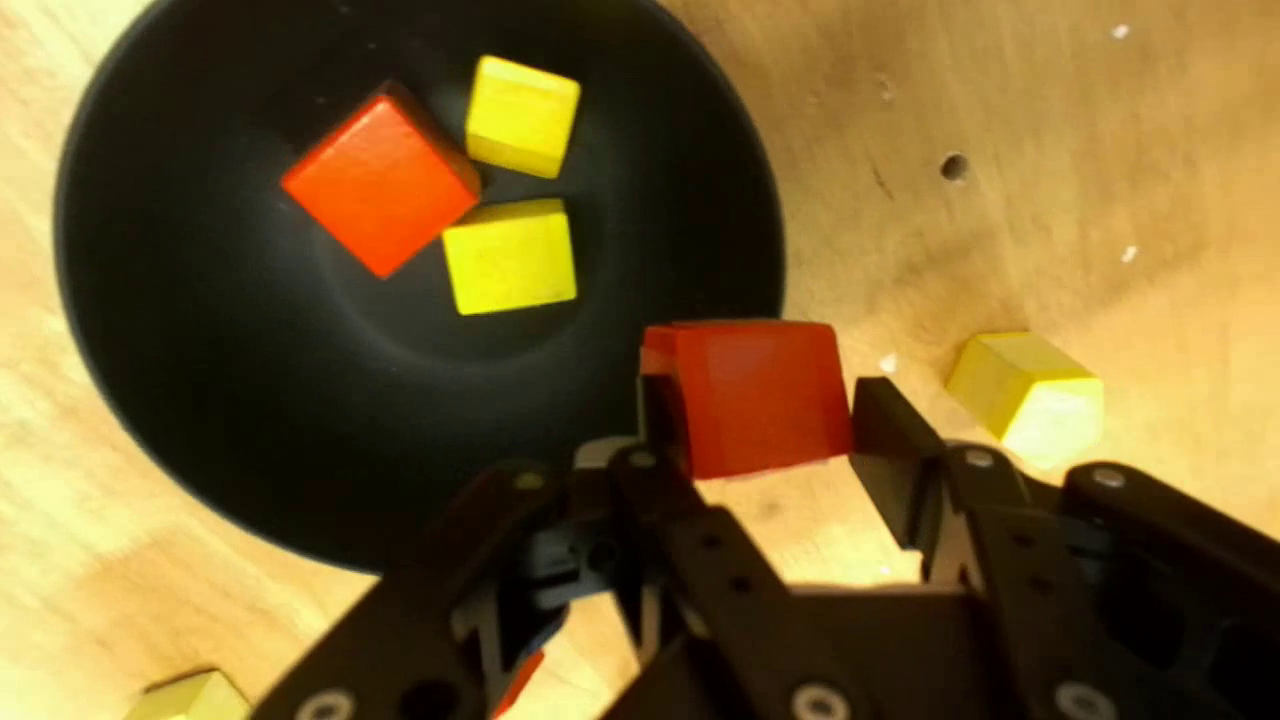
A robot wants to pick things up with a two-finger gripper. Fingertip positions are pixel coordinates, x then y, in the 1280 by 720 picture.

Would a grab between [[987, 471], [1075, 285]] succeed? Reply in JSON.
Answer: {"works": true}

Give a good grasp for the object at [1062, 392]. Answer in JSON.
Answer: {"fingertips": [[955, 435], [1070, 322]]}

